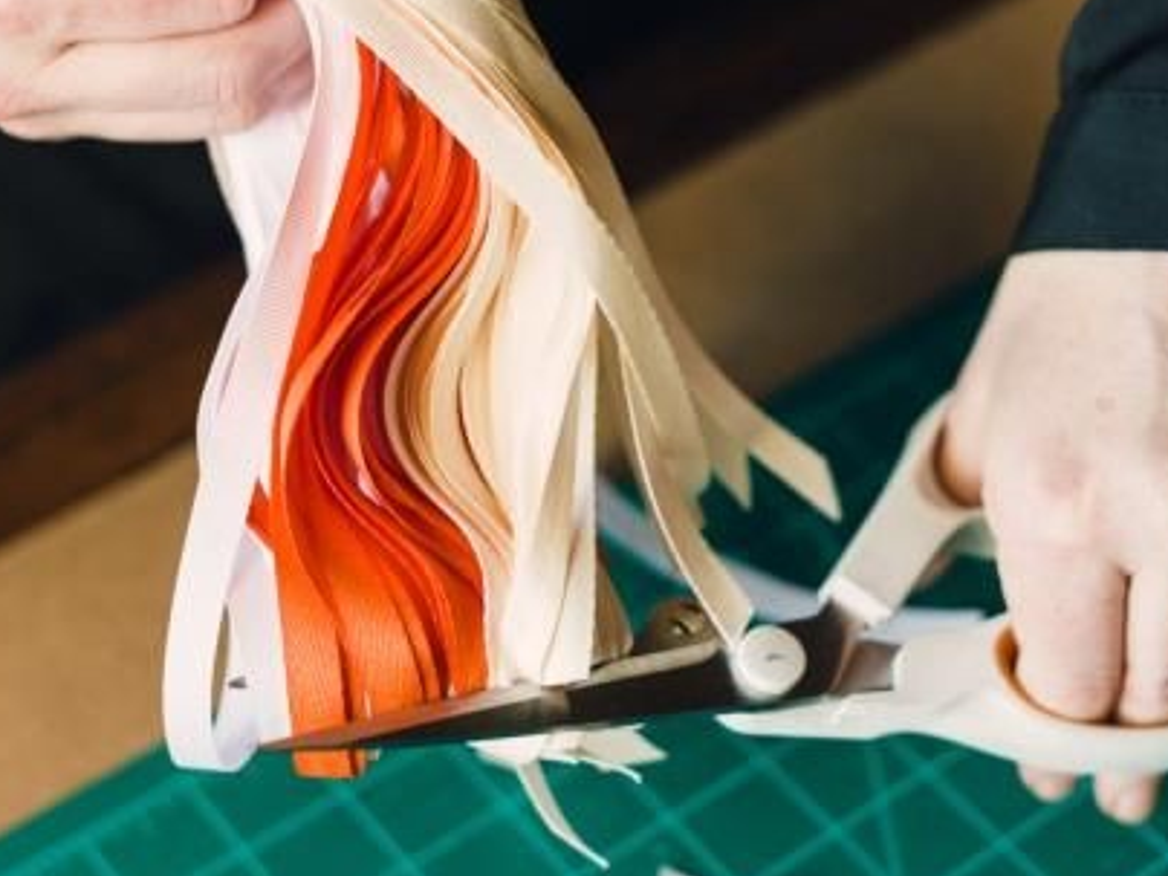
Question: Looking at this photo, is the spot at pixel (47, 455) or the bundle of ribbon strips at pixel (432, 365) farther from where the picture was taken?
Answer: the spot at pixel (47, 455)

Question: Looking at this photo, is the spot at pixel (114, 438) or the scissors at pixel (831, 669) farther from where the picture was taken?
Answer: the spot at pixel (114, 438)

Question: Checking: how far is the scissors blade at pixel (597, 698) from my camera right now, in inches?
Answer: 26.3 inches

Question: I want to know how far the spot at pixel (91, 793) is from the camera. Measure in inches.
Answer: 29.1 inches

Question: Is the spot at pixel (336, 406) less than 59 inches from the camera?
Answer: yes

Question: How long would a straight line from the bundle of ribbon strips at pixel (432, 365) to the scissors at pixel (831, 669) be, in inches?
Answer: 4.2 inches

